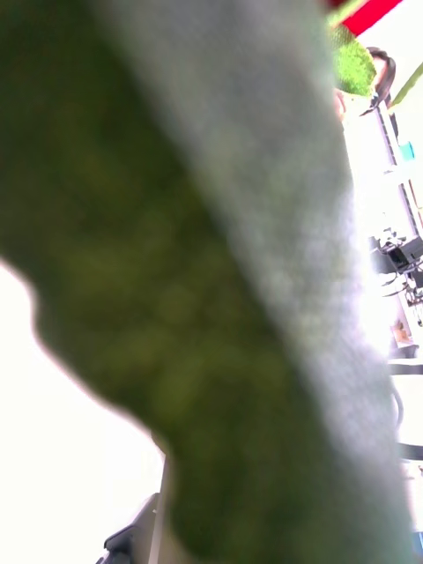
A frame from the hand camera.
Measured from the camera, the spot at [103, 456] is 40.6 cm away.
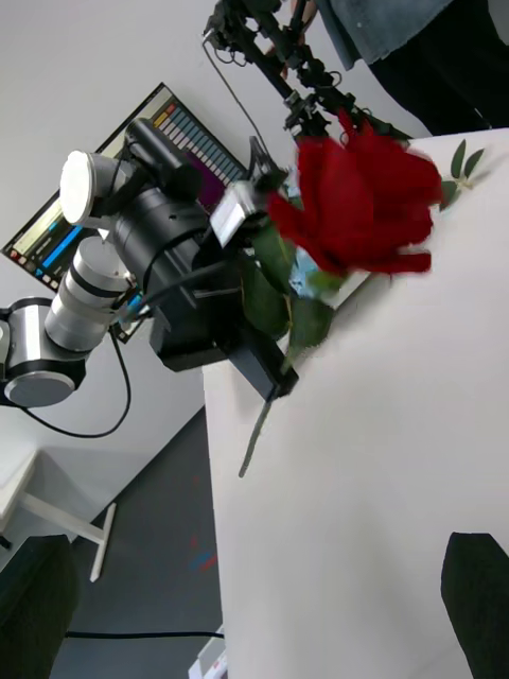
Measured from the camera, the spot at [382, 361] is 53.6 cm away.
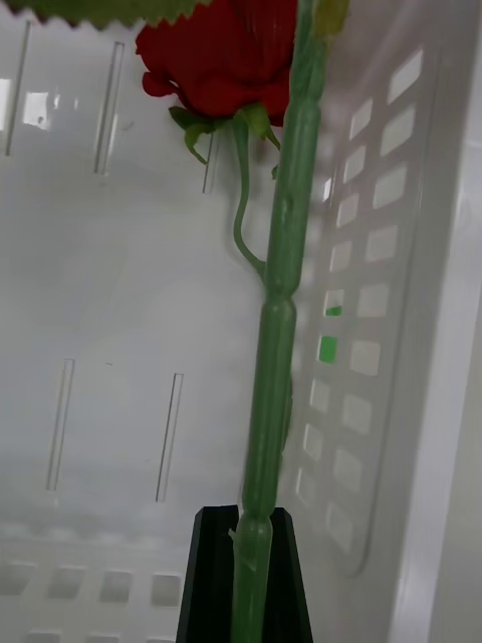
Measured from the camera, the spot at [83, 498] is 21.9 cm away.
